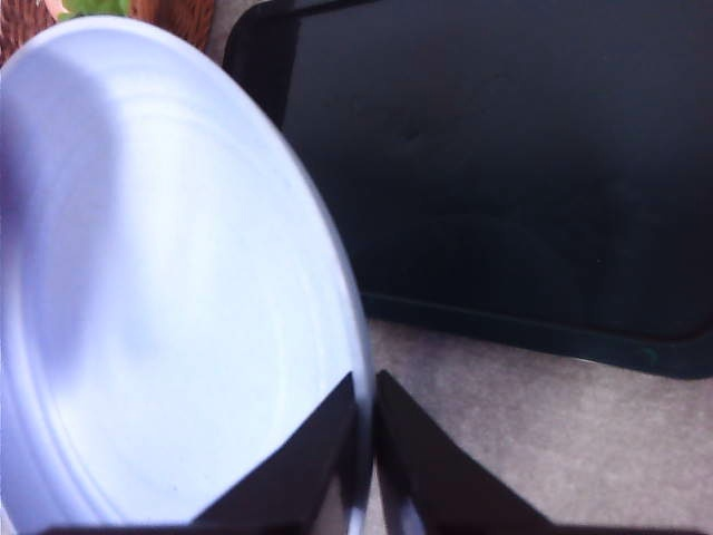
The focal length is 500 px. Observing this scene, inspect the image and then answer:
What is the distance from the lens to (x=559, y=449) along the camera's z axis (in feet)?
0.581

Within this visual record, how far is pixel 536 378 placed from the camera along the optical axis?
0.604 feet

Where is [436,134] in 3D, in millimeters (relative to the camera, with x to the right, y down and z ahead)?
(30, -56, 215)

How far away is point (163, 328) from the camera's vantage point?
0.166 metres

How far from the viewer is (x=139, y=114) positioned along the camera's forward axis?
0.494 feet

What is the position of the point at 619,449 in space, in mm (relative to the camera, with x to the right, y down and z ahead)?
(84, 61, 167)

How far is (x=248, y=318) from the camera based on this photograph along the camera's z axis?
14.5 cm

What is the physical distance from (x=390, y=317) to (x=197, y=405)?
0.289 ft

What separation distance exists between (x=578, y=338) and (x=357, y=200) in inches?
4.47

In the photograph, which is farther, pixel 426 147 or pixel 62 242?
pixel 426 147

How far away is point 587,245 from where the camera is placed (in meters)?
0.176

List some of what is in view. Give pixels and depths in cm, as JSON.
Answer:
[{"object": "tray", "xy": [525, 168], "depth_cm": 19.2}]

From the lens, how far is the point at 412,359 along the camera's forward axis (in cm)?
21.3

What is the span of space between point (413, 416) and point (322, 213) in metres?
0.043

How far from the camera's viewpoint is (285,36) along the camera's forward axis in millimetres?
277

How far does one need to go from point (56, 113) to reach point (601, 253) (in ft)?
0.605

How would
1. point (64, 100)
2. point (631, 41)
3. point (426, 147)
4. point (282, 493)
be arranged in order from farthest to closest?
point (426, 147)
point (631, 41)
point (64, 100)
point (282, 493)

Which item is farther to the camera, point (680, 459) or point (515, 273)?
point (515, 273)
